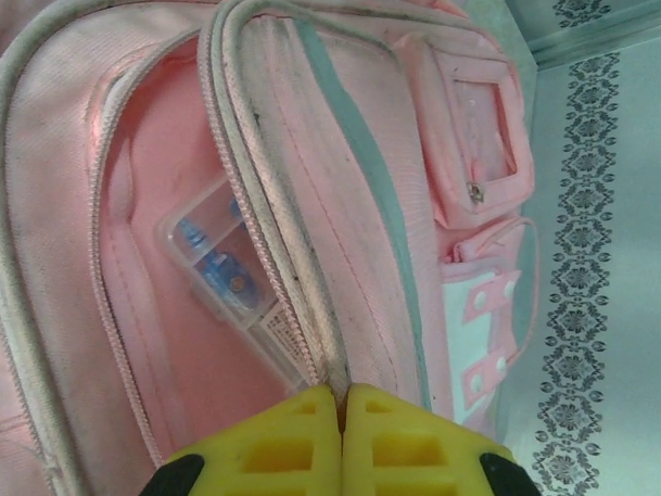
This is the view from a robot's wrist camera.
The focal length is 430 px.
**What's the distance from my viewpoint to pixel 517,165? A rough figure will do. Tell me briefly.**
The photo places pixel 517,165 at a depth of 32 cm.

**Would you say pixel 439,59 lies more than 40 cm from where the camera is?**
no

**Give the 3D distance separating pixel 439,59 and pixel 601,277. A rough figure will do. Tell me briefly.**
Pixel 439,59 and pixel 601,277 sit about 44 cm from each other.

**Which object has the greater depth, pixel 500,297 or pixel 285,453? Answer in a sentence.**
From the camera's viewpoint, the farther of pixel 500,297 and pixel 285,453 is pixel 500,297.

**Find the real distance, not the image one, between pixel 517,165 and pixel 34,144. A rough figure will do. Tell me briefly.**
The 3D distance between pixel 517,165 and pixel 34,144 comes to 30 cm.

